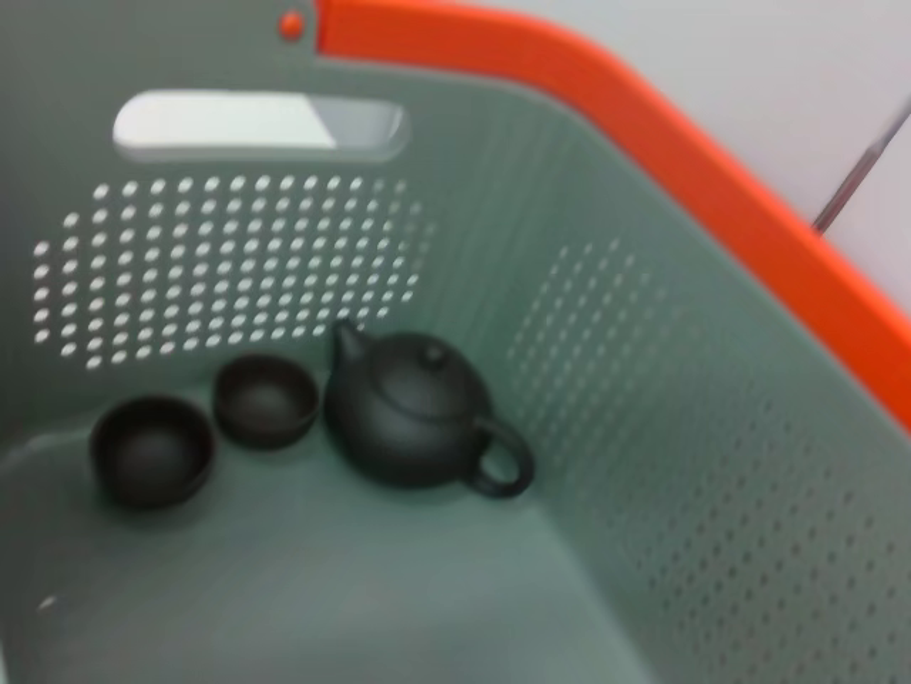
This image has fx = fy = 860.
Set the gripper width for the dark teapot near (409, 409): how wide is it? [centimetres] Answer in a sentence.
The dark teapot near (409, 409) is approximately 9.3 cm in width.
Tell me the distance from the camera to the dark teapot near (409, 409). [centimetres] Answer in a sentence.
The distance from the camera to the dark teapot near (409, 409) is 40.0 cm.
